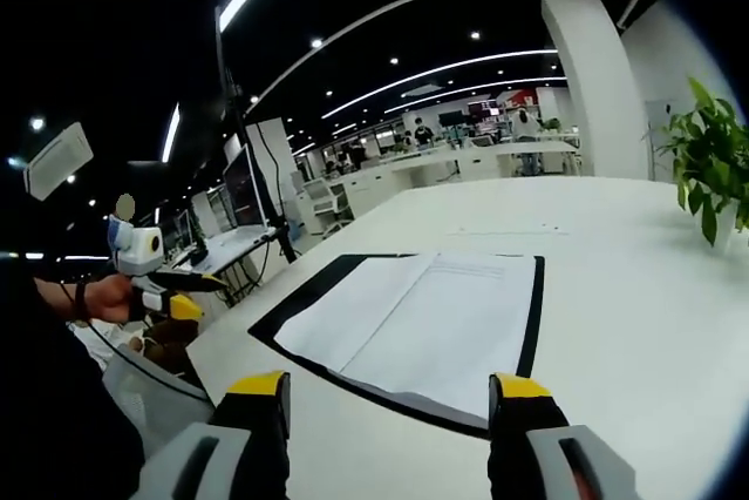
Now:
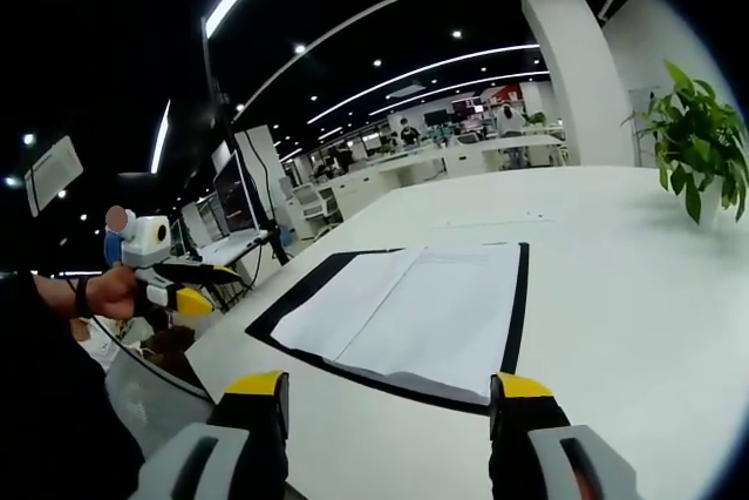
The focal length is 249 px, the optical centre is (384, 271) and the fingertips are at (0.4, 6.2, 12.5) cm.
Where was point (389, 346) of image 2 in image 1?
[397, 360]
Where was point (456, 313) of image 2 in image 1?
[468, 329]
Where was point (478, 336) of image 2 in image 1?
[489, 357]
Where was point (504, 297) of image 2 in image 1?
[518, 313]
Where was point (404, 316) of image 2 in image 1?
[414, 329]
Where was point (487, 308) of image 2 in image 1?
[499, 325]
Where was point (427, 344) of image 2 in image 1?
[437, 362]
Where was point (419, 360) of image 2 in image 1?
[427, 380]
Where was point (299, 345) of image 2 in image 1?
[303, 352]
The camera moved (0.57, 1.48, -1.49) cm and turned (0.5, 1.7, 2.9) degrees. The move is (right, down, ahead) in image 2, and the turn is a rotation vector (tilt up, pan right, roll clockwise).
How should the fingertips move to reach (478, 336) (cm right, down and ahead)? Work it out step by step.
In image 1: (489, 357)
Lens distortion: too large to triangulate
Depth ≈ 24.1 cm
Right of the camera ≈ 9.9 cm
Down from the camera ≈ 6.9 cm
From the fingertips = (right, down, depth) − fingertips = (9.9, 6.9, 24.1) − (0.4, 6.2, 12.5) = (9.5, 0.7, 11.6) cm
Between the fingers? no
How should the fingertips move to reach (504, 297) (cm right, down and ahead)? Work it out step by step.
In image 1: (518, 313)
Lens distortion: too large to triangulate
Depth ≈ 28.6 cm
Right of the camera ≈ 15.2 cm
Down from the camera ≈ 3.3 cm
From the fingertips = (right, down, depth) − fingertips = (15.2, 3.3, 28.6) − (0.4, 6.2, 12.5) = (14.8, -2.9, 16.1) cm
Between the fingers? no
